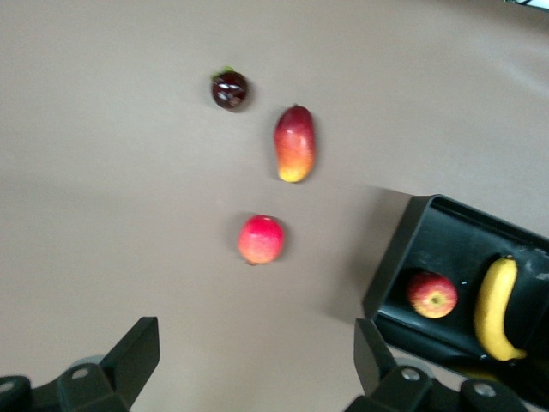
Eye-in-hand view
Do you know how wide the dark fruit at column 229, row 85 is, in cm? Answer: around 5.8 cm
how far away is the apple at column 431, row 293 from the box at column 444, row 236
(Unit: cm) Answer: around 11.2 cm
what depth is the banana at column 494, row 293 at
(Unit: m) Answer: around 0.548 m
